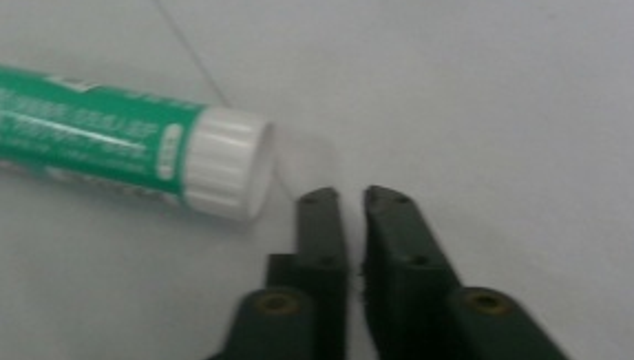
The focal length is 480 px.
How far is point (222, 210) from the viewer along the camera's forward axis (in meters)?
0.11

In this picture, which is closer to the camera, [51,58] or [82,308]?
[82,308]

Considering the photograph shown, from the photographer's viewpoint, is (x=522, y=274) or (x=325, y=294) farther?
(x=522, y=274)

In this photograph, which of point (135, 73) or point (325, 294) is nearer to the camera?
point (325, 294)

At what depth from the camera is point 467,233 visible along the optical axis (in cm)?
11.9

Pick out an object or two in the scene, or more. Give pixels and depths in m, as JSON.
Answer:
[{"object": "green glue stick", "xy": [69, 135], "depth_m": 0.106}]

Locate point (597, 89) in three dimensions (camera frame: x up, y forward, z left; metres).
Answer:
(0.024, 0.128, -0.074)

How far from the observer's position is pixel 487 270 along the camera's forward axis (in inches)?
4.59

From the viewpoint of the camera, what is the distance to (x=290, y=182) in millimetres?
125

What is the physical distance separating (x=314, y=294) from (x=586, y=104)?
9.5cm

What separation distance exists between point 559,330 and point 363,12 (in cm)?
9.7

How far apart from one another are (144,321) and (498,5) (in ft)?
0.42

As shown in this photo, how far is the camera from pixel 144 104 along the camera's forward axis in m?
0.11

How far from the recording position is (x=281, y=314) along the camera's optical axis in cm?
6.9

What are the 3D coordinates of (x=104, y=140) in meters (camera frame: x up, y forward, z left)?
(0.009, 0.105, 0.047)

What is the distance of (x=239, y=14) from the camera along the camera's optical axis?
140 millimetres

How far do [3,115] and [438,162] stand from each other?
10.4cm

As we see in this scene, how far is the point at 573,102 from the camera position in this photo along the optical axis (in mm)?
127
